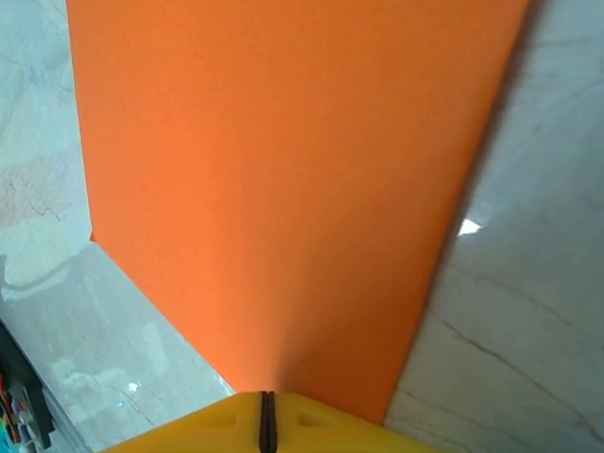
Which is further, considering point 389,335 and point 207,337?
point 207,337

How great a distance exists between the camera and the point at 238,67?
7.2 centimetres

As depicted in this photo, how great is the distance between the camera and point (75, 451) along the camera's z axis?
0.302 meters

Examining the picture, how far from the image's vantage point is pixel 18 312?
11.30 inches

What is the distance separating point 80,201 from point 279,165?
0.092 meters

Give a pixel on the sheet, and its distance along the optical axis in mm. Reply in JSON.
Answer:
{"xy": [293, 154], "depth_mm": 70}

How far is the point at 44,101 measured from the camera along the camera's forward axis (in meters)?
0.135

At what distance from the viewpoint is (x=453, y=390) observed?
64mm

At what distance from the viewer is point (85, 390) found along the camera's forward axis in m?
0.222

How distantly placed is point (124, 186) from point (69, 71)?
0.103 ft

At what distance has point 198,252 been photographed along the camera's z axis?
99mm

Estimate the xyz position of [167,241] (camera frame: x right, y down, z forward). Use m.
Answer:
(-0.030, 0.003, 0.107)

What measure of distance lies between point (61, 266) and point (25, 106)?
0.063 m

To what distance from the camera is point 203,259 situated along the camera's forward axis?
0.324 ft

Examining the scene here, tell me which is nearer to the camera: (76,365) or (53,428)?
(76,365)

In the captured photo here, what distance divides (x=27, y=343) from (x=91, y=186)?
22.5cm

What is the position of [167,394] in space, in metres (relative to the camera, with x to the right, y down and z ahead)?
(-0.040, 0.049, 0.142)
